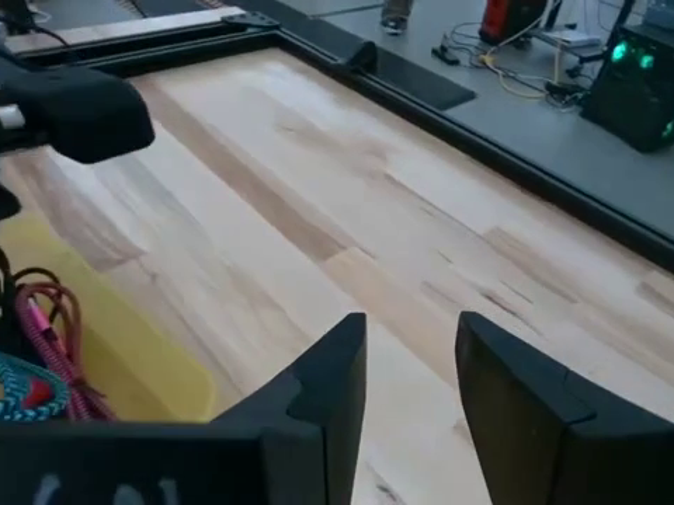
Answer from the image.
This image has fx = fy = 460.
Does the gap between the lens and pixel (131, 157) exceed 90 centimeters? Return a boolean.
False
